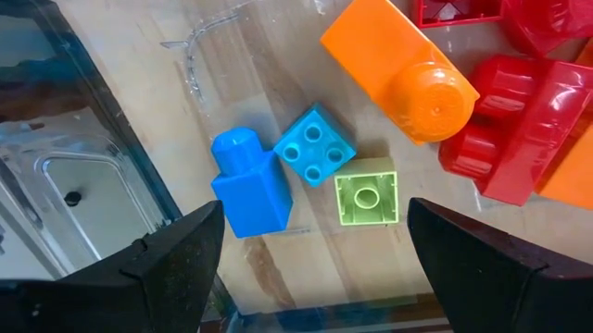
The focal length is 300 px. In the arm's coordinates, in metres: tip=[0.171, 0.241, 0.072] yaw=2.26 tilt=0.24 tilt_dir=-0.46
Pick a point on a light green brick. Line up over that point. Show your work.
Light green brick: pixel (365, 179)
Where the gripper would land: (339, 155)
Offset right in the picture: about 0.015 m
Offset up in the picture: about -0.015 m
Picture right, in the arm's axes = (cos(yaw), sin(yaw)) = (cos(2.26), sin(2.26)) = (-0.636, 0.772)
Picture up, in the arm's axes = (-sin(yaw), cos(yaw)) = (-0.772, -0.636)
Move = offset right * picture right + offset up * picture up = 0.015 * (-0.636, 0.772) + (-0.015) * (-0.772, -0.636) = (0.002, 0.021) m
New position = tip + move = (0.171, 0.241) + (0.002, 0.021) = (0.173, 0.262) m
Length of the move = sqrt(0.002^2 + 0.021^2) = 0.021 m
Lined up before the move (within 0.02 m)? 0.021 >= 0.02, so no
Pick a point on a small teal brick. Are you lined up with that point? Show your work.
Small teal brick: pixel (316, 148)
Where the gripper would land: (339, 155)
Offset right in the picture: about -0.012 m
Offset up in the picture: about 0.002 m
Picture right, in the arm's axes = (cos(yaw), sin(yaw)) = (cos(2.26), sin(2.26)) = (-0.636, 0.772)
Picture up, in the arm's axes = (-sin(yaw), cos(yaw)) = (-0.772, -0.636)
Move = offset right * picture right + offset up * picture up = -0.012 * (-0.636, 0.772) + 0.002 * (-0.772, -0.636) = (0.006, -0.011) m
New position = tip + move = (0.171, 0.241) + (0.006, -0.011) = (0.177, 0.230) m
Length of the move = sqrt(0.006^2 + (-0.011)^2) = 0.013 m
Lined up (within 0.02 m)? 0.013 < 0.02, so yes
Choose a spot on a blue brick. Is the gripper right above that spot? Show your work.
Blue brick: pixel (250, 185)
Where the gripper would land: (339, 155)
Offset right in the picture: about -0.045 m
Offset up in the picture: about -0.017 m
Picture right, in the arm's axes = (cos(yaw), sin(yaw)) = (cos(2.26), sin(2.26)) = (-0.636, 0.772)
Picture up, in the arm's axes = (-sin(yaw), cos(yaw)) = (-0.772, -0.636)
Move = offset right * picture right + offset up * picture up = -0.045 * (-0.636, 0.772) + (-0.017) * (-0.772, -0.636) = (0.042, -0.024) m
New position = tip + move = (0.171, 0.241) + (0.042, -0.024) = (0.213, 0.217) m
Length of the move = sqrt(0.042^2 + (-0.024)^2) = 0.048 m
Lined up (within 0.02 m)? 0.048 >= 0.02, so no
